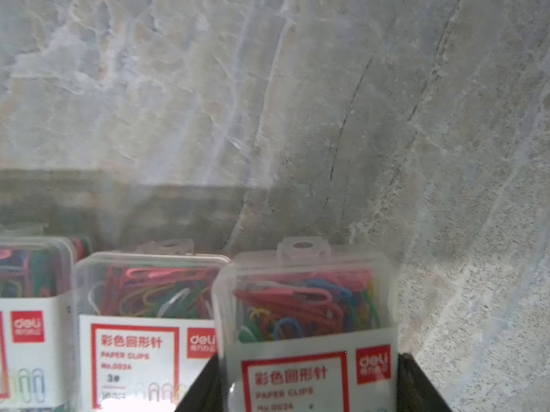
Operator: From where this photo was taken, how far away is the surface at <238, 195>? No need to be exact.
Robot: About 12cm.
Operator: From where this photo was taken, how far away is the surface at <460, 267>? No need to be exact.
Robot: About 12cm.
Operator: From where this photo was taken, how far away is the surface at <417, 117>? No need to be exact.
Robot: About 11cm.
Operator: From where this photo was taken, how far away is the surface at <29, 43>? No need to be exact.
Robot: About 12cm.
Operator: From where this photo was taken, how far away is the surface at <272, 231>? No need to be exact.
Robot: About 12cm.
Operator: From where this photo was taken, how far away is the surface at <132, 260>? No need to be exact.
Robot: About 11cm.
